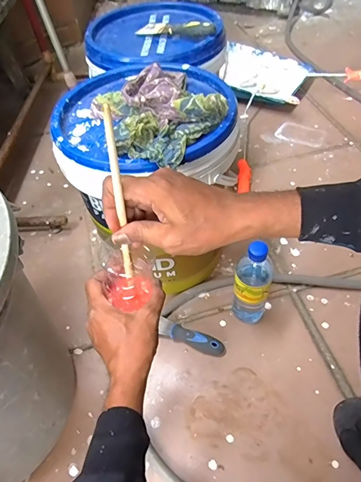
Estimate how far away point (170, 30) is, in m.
0.787
